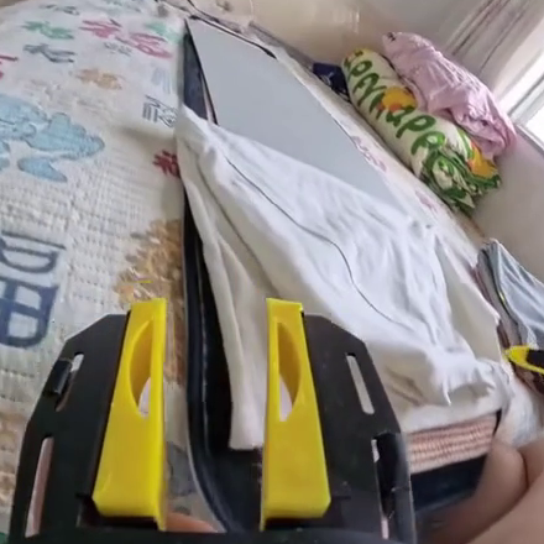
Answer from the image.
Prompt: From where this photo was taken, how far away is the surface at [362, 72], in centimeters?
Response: 185.0 centimeters from the camera.

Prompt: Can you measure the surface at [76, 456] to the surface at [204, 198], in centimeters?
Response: Approximately 28.4 centimeters.

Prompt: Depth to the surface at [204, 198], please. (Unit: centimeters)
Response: The surface at [204, 198] sits about 32.1 centimeters away.

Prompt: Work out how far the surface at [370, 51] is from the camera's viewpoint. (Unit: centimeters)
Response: That's 190.3 centimeters.

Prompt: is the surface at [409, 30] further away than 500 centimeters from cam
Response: No.

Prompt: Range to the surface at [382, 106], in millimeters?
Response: 1669 millimeters or so.

